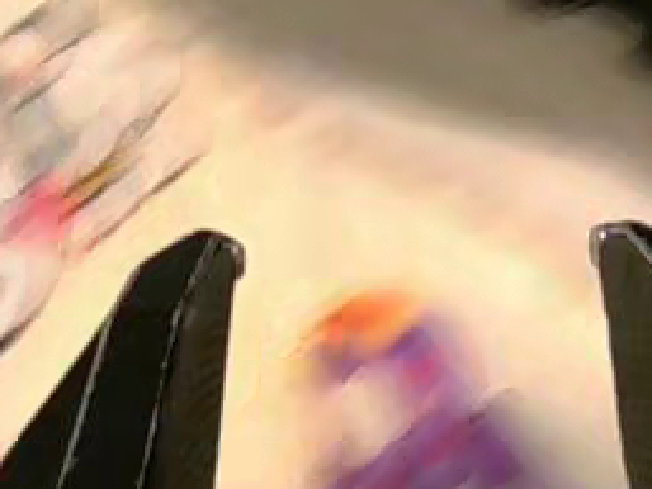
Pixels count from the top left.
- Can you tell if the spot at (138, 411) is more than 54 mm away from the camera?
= Yes
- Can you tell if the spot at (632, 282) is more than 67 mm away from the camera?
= Yes
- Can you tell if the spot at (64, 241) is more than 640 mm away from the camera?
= No
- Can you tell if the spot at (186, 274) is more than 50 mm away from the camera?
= Yes
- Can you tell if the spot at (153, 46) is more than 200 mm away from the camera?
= Yes
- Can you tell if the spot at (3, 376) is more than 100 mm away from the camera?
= Yes
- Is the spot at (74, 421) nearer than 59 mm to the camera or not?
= No
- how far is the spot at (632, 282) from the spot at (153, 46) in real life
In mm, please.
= 331
